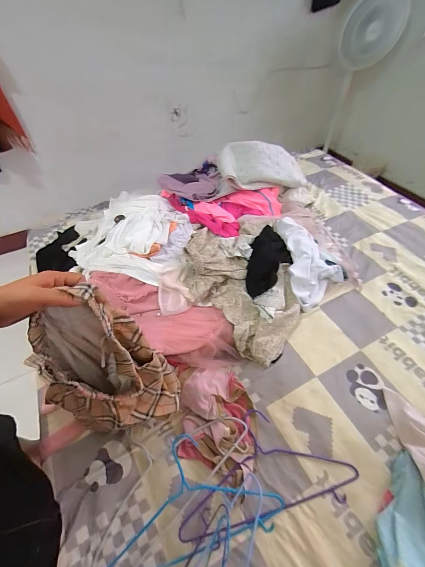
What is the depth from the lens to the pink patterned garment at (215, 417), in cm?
68.6
